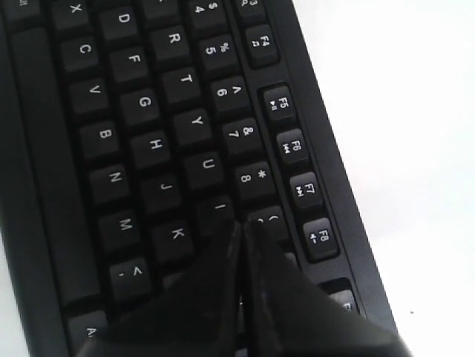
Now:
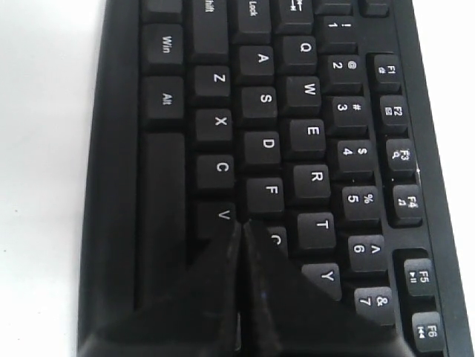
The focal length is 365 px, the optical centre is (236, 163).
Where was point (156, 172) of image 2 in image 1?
[27, 68]
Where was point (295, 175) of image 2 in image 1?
[153, 41]
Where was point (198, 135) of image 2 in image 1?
[57, 26]
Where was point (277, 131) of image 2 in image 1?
[132, 7]
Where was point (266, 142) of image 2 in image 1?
[121, 18]
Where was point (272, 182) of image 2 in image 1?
[134, 52]
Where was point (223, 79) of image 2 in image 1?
out of view
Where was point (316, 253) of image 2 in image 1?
[186, 106]
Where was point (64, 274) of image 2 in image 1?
out of view
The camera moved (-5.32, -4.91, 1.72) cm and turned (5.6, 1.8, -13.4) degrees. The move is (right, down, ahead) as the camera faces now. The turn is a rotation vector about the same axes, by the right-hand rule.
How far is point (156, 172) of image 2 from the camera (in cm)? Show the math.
In image 1: (27, 68)
Lens distortion: small
Without the rotation = (27, 68) rotated by (-5.6, -1.8, 13.4) degrees = (41, 57)
Parallax in x = 41 - 156 = -115 px
Pixels from centre = 41 - 236 = -195 px
Depth = (focal length · move right - pixels from centre · move ahead) / parallax = (365 · (-5.32) - (-195) · 1.72) / (-115) = (-1941.8 - (-335.4)) / (-115) = -1606.4 / (-115) = 14.0 cm
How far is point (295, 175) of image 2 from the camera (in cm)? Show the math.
In image 1: (153, 41)
Lens distortion: small
Without the rotation = (153, 41) rotated by (-5.6, -1.8, 13.4) degrees = (169, 62)
Parallax in x = 169 - 295 = -126 px
Pixels from centre = 169 - 236 = -67 px
Depth = (focal length · move right - pixels from centre · move ahead) / parallax = (365 · (-5.32) - (-67) · 1.72) / (-126) = (-1941.8 - (-115.24)) / (-126) = -1826.56 / (-126) = 14.5 cm
